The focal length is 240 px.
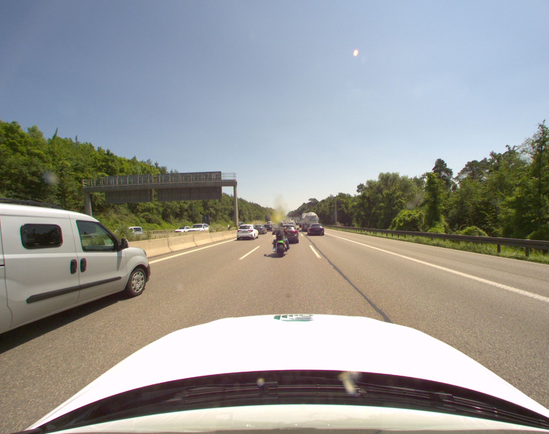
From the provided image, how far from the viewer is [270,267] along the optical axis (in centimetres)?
845

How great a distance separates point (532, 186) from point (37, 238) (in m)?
28.9

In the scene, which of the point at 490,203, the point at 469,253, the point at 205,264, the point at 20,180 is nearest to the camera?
the point at 205,264

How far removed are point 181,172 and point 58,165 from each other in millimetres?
21109

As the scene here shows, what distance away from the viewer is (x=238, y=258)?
1112cm

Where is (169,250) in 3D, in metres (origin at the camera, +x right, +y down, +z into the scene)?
(-5.66, 1.83, 13.57)

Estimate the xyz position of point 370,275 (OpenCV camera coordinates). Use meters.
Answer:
(2.77, 1.66, 6.73)

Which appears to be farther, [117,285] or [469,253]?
[469,253]

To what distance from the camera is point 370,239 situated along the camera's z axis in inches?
809

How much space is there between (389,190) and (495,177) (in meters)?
20.0

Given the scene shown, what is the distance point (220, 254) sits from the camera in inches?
492

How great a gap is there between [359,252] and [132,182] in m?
35.8

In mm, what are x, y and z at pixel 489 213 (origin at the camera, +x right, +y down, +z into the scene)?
(27605, -366, 29370)

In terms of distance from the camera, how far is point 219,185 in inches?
1371

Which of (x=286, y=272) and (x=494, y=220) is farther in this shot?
(x=494, y=220)

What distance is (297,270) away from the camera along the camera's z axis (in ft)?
25.6

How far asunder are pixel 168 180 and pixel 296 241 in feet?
84.9

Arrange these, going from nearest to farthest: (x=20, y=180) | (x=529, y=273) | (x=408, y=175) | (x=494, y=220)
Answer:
(x=529, y=273), (x=494, y=220), (x=20, y=180), (x=408, y=175)

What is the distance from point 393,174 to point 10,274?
58.5 meters

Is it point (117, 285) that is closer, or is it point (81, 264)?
point (81, 264)

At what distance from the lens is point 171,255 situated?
12.8 metres

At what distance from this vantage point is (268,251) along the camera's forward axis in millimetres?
13270

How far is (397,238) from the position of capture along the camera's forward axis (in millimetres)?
20776
